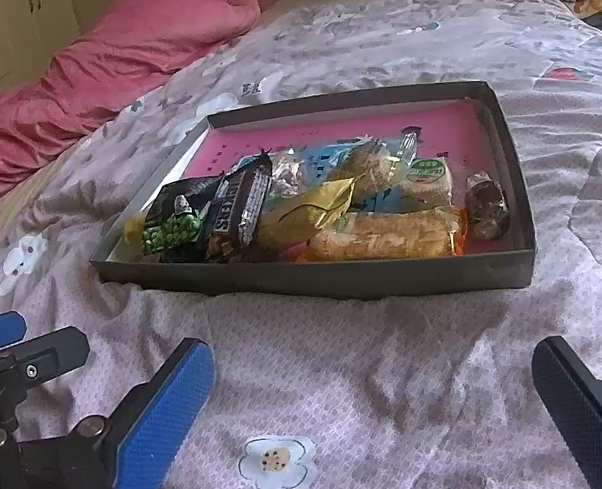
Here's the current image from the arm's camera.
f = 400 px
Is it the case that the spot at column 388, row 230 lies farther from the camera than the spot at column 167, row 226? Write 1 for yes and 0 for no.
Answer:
0
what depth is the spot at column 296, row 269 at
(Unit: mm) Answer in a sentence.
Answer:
The camera depth at the spot at column 296, row 269 is 210 mm.
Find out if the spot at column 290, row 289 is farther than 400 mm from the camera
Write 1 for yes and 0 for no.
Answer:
0
